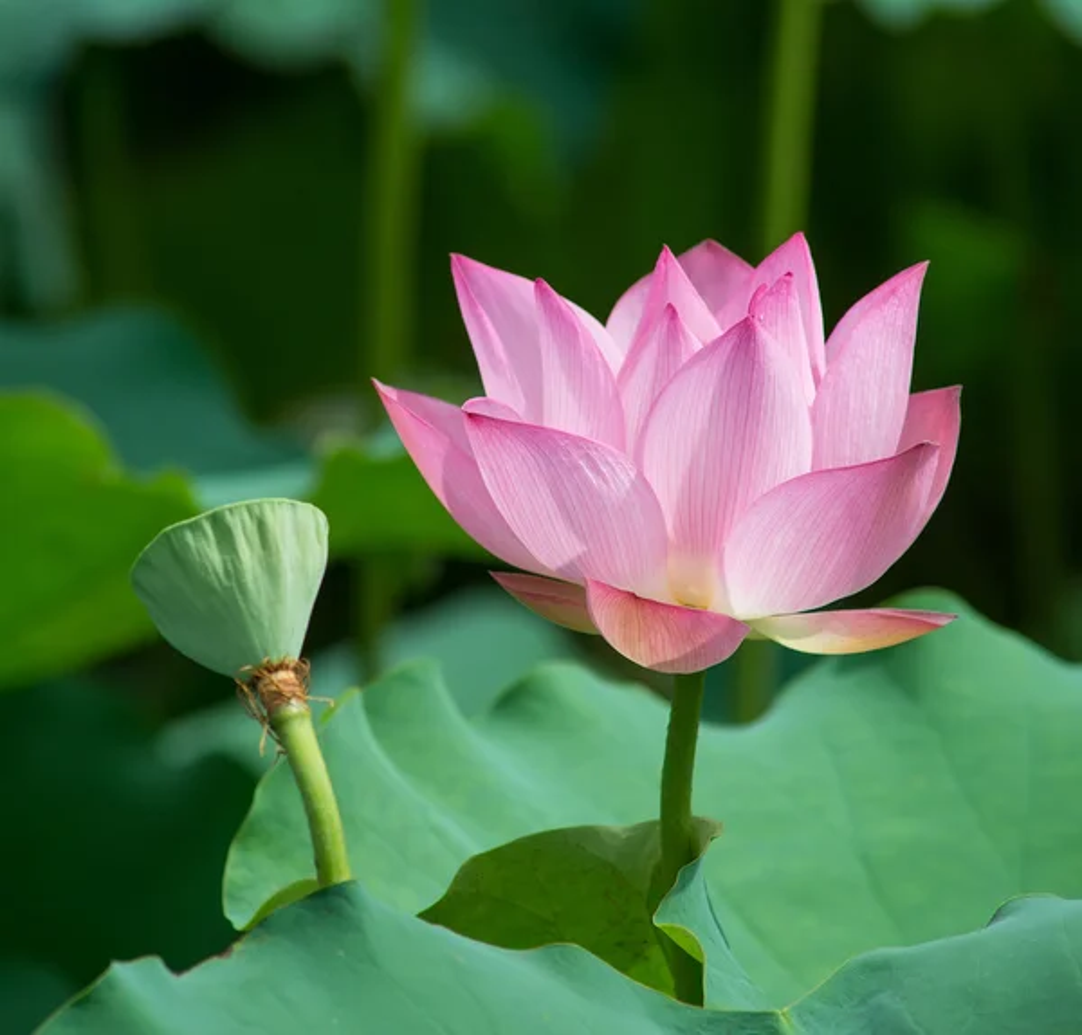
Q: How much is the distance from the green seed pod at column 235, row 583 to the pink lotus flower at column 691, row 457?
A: Around 158 mm.
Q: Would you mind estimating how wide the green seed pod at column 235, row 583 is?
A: Somewhere near 62 mm.
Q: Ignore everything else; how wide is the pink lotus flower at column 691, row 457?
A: 187 mm wide.
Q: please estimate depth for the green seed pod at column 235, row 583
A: Roughly 891 mm.
